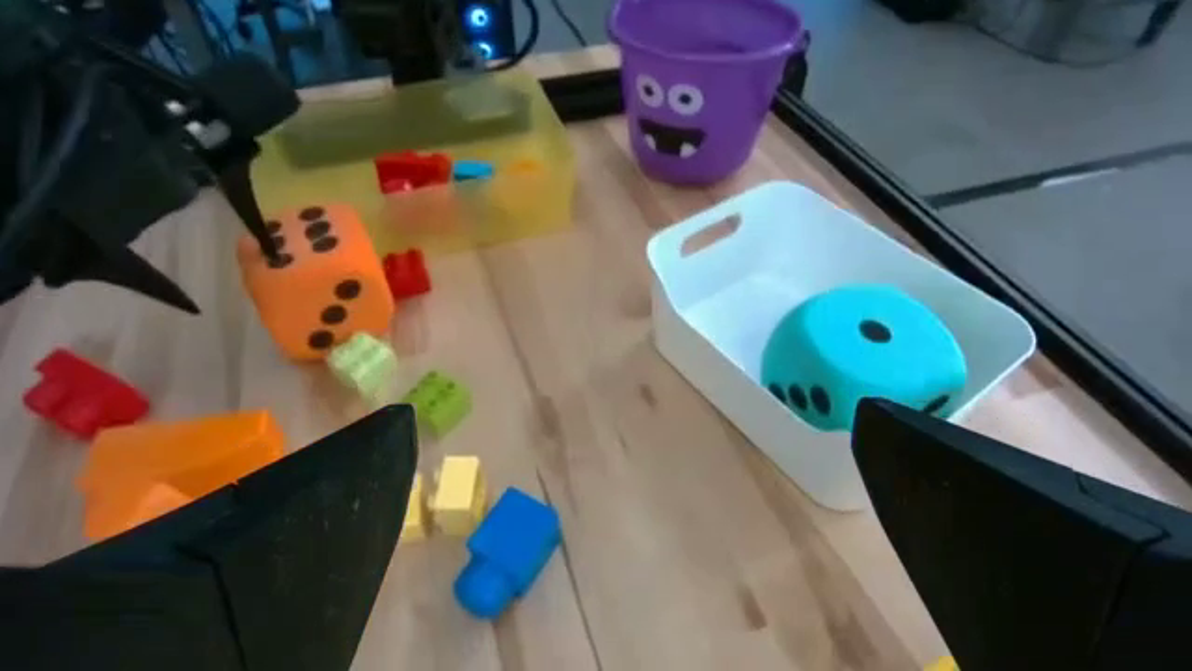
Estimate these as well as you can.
The blue block at (514, 539) measures 38 mm across.
Lengthwise, the blue block at (514, 539) comes in at around 59 mm.
Measured point to point, the green block at (440, 397) and the blue block at (514, 539) are 114 mm apart.
Of the blue block at (514, 539) and the green block at (440, 397), the one sitting further away is the green block.
